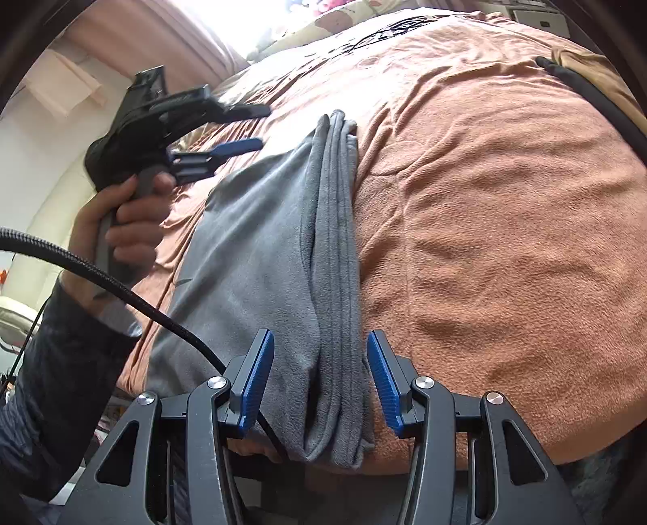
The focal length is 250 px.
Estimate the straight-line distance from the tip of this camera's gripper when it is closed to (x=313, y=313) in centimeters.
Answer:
1.9

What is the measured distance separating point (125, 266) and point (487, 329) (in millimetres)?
239

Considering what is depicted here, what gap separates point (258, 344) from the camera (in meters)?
0.10

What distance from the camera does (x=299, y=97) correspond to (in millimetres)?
464

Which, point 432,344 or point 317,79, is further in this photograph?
point 317,79

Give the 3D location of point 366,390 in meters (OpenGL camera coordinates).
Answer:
(0.023, -0.060, -0.118)

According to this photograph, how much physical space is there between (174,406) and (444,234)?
0.519 feet

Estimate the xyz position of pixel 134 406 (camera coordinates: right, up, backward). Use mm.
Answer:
(-63, -45, -58)

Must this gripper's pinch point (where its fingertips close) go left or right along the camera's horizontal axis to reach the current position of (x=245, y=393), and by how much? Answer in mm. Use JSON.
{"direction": "left", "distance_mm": 26}

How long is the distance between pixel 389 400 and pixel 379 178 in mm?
169

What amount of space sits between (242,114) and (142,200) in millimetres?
96

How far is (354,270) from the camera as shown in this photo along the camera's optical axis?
14.9 cm

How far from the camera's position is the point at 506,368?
8.7 centimetres

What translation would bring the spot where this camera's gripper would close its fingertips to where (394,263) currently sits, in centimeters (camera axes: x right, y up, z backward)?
(4.3, 4.2, -2.4)

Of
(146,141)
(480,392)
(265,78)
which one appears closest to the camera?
(480,392)

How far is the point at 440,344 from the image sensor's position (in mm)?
115

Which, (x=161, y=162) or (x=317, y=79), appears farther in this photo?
(x=317, y=79)

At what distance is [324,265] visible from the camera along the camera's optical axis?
0.15 m

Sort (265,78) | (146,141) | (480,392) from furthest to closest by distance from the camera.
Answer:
(265,78) → (146,141) → (480,392)

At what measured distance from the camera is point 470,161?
14.9 centimetres

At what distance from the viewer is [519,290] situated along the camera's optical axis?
0.10 m

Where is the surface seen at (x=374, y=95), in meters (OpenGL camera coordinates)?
(0.073, 0.247, -0.288)

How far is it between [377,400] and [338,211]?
0.12 metres

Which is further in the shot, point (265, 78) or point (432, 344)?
point (265, 78)

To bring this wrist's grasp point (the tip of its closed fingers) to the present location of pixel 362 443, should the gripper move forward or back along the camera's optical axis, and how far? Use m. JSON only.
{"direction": "back", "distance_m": 0.026}

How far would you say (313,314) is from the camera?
0.465 feet

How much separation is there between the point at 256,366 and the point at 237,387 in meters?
0.01
